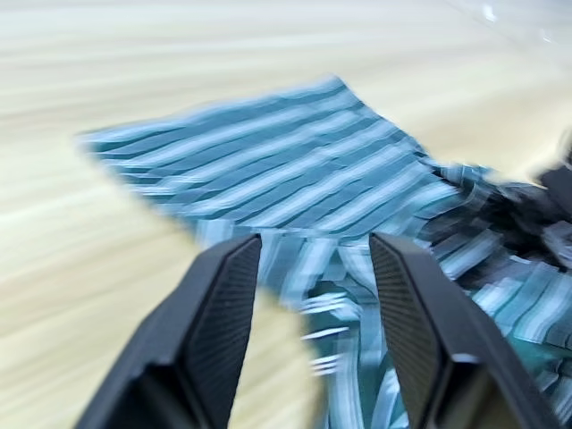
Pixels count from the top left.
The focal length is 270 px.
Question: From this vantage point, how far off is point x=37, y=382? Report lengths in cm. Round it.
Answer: 15 cm

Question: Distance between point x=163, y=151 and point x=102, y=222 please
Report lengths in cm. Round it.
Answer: 8 cm

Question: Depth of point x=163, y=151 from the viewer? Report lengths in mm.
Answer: 246 mm

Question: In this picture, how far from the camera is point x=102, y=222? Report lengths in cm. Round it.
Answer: 21 cm

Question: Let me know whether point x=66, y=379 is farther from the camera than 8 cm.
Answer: yes

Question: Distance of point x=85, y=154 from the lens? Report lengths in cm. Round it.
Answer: 23 cm

